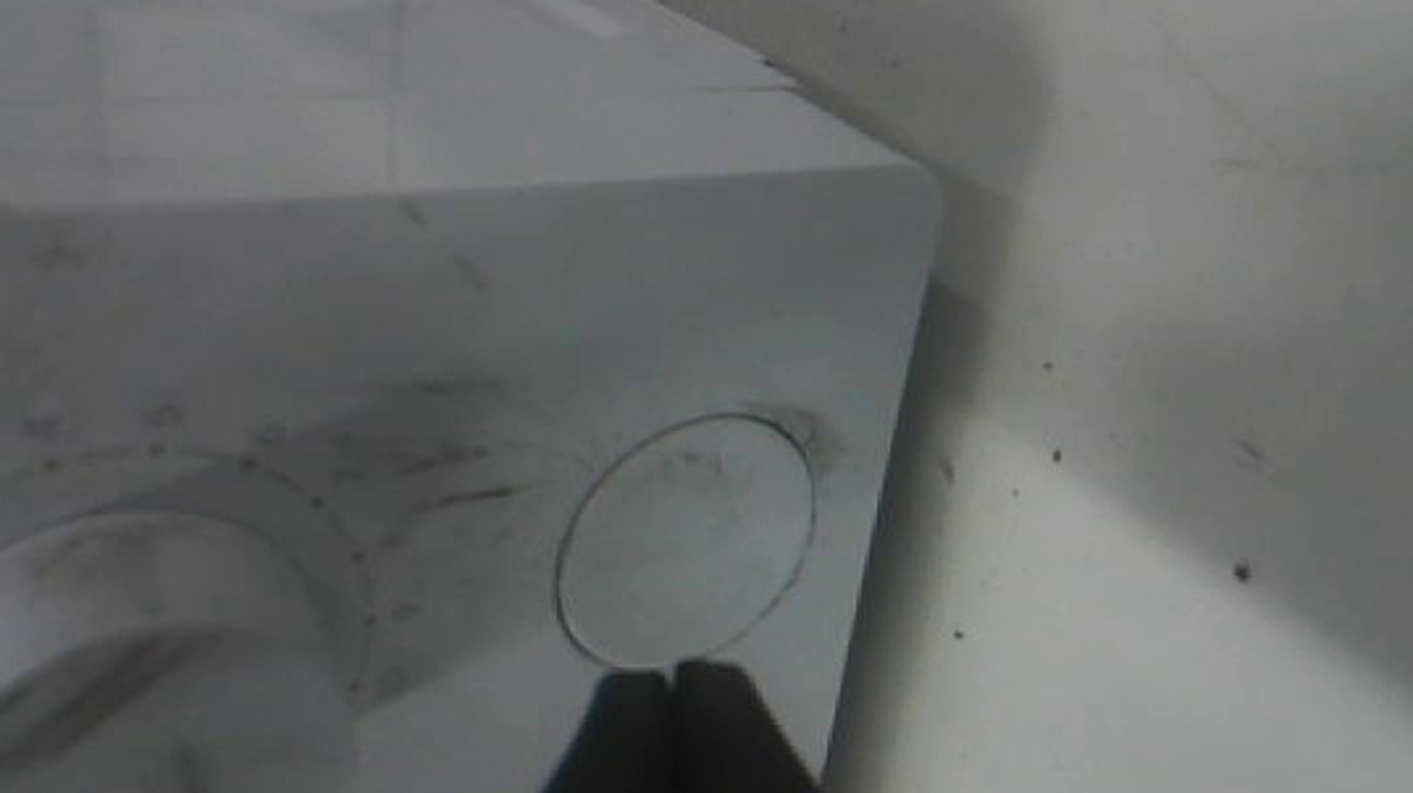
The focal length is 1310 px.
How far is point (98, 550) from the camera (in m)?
0.116
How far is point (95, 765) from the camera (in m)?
0.113
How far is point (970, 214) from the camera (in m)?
0.176
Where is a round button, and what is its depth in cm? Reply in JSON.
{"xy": [686, 536], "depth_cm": 15.7}
